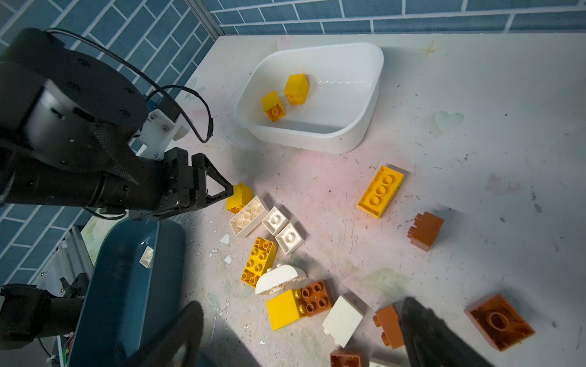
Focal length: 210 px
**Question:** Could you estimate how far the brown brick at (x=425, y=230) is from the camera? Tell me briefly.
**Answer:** About 222 mm from the camera.

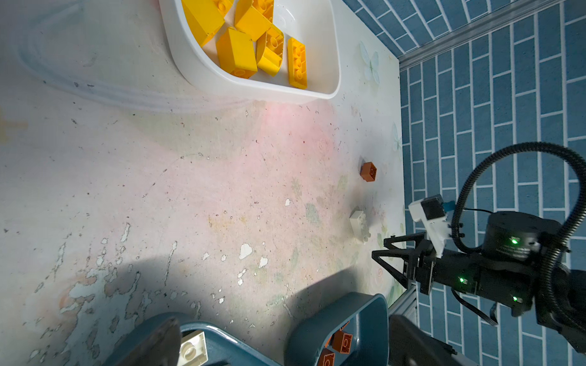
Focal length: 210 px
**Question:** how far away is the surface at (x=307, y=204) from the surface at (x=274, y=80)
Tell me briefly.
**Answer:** My estimate is 192 mm.

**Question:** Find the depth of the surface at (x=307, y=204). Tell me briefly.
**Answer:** About 375 mm from the camera.

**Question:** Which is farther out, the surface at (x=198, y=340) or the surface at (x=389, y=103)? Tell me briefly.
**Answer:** The surface at (x=389, y=103), it's more distant.

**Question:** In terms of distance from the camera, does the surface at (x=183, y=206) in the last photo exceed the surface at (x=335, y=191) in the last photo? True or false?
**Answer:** False

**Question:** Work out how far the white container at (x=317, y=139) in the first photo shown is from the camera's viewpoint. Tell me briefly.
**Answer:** Maybe 295 mm.

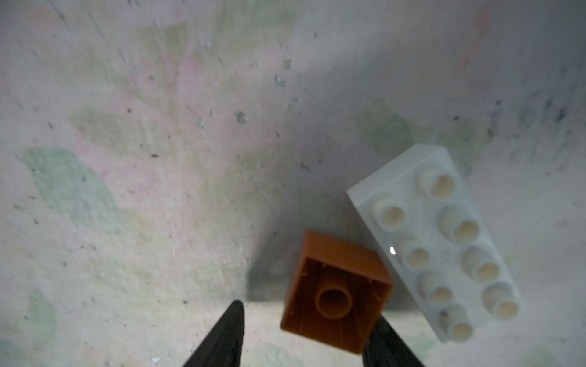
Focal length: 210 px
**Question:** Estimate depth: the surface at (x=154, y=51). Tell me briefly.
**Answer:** 79 mm from the camera.

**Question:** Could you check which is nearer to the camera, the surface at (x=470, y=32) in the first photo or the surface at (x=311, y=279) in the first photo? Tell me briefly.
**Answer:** Looks like the surface at (x=311, y=279) in the first photo.

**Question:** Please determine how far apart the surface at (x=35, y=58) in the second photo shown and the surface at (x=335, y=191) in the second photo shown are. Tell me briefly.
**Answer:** The distance is about 408 mm.

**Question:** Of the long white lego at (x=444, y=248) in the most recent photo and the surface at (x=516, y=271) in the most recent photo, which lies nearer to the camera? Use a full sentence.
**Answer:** The long white lego at (x=444, y=248) in the most recent photo is closer to the camera.

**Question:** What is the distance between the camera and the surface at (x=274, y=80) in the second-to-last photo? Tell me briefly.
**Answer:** Roughly 339 mm from the viewpoint.

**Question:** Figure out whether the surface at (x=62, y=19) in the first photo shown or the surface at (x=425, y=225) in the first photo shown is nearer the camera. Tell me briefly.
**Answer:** The surface at (x=425, y=225) in the first photo shown.

